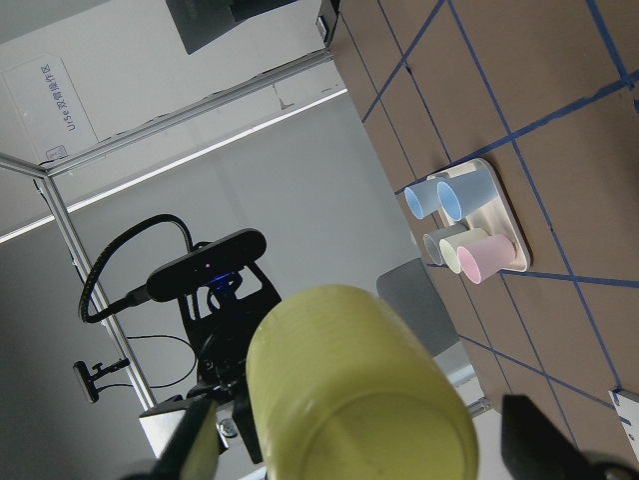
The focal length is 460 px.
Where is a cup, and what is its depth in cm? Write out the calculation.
Location: (482, 257)
Edges: (462, 267), (515, 249)
Size in the image = √((515 − 462)² + (267 − 249)²) = 56 px
Physical size ≈ 10.1 cm
Depth = focal length × physical size / size in the image = 460 × 10.1 / 56 = 83.0 cm
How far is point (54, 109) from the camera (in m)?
2.698
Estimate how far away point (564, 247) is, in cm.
70.5
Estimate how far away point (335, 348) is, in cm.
13.7
